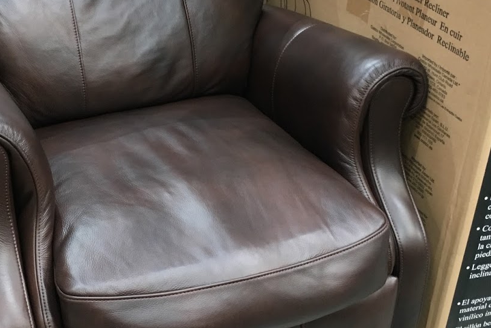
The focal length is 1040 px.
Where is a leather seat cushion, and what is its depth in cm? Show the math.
Pixel: (200, 230)
Edges: (58, 221), (389, 241)
Span in the image = sqrt((389 - 58)^2 + (241 - 221)^2) = 332 px
True span ≈ 51.0 cm
Distance from the camera = focal length * true span / span in the image = 1040 * 51.0 / 332 = 159.8 cm
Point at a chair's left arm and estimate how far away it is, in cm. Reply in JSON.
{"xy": [349, 125], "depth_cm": 174.0}
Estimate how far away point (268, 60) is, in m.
1.981
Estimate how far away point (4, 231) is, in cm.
154.6
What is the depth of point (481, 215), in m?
1.747
